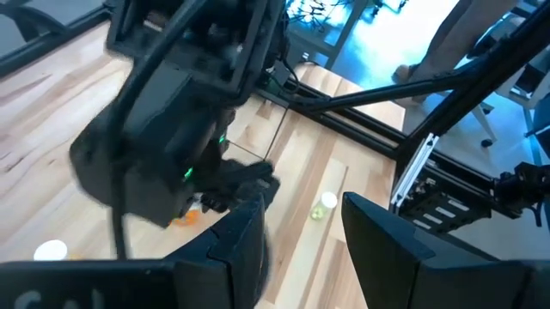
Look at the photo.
Along its own axes, the gripper should go toward the white cap at (50, 251) by 23.5 centimetres left and 12.6 centimetres down.
Along where the gripper points, the separation between its tips and the white cap at (50, 251) is 12.6 centimetres.
